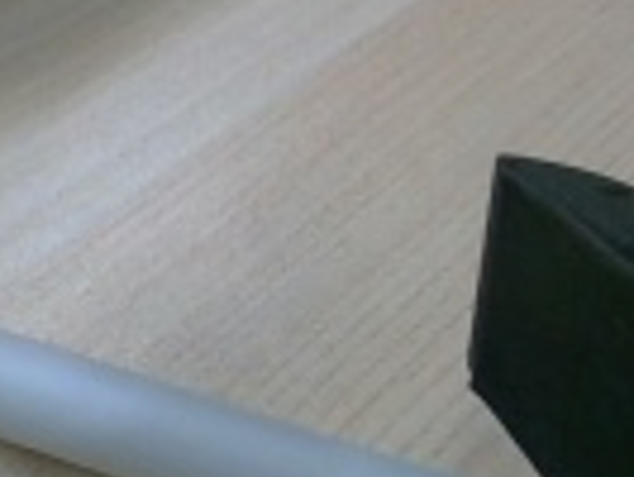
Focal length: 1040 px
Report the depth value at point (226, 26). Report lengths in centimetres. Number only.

16.3

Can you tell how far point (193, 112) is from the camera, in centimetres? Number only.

15.3

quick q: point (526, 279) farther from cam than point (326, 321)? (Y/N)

N

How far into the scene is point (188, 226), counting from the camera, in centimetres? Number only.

14.4

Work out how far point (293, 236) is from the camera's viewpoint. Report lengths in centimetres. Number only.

14.8

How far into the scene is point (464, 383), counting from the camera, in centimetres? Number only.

14.6

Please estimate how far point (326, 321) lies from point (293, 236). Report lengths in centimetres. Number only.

1.3

